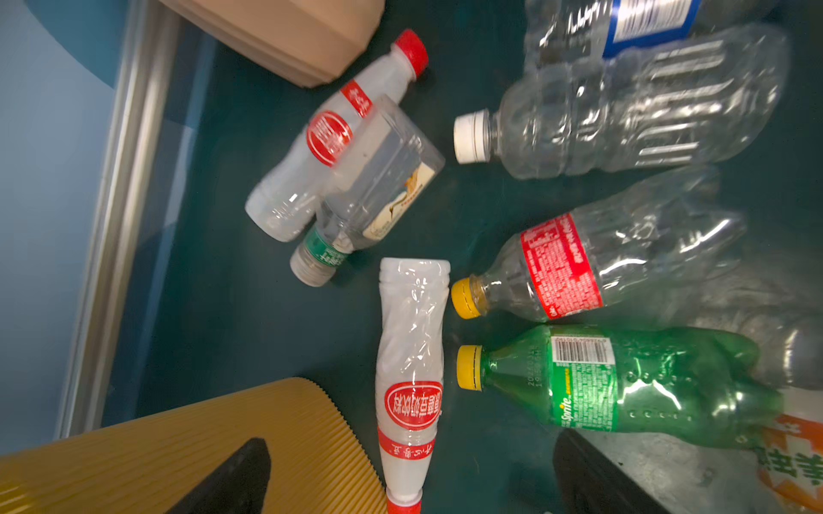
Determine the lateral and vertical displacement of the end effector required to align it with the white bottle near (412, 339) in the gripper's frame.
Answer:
Right by 0.7cm; down by 4.4cm
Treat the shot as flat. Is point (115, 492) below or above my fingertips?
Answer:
Below
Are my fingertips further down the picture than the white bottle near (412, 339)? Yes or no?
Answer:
Yes
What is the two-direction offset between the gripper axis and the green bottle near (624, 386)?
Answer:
Right by 12.4cm; down by 3.4cm
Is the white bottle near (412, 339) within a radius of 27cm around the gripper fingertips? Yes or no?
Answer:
Yes
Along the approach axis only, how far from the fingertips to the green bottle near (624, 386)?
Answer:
5.6cm
